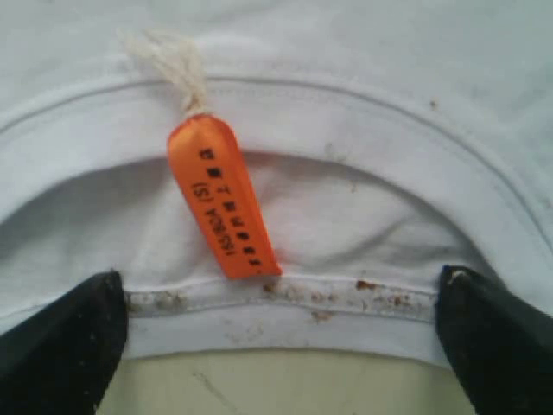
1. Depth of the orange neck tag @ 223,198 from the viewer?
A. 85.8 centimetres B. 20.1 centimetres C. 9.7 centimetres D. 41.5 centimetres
C.
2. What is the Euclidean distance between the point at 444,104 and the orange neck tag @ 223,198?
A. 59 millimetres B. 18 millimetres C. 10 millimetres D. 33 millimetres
A.
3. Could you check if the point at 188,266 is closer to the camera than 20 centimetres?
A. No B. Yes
B.
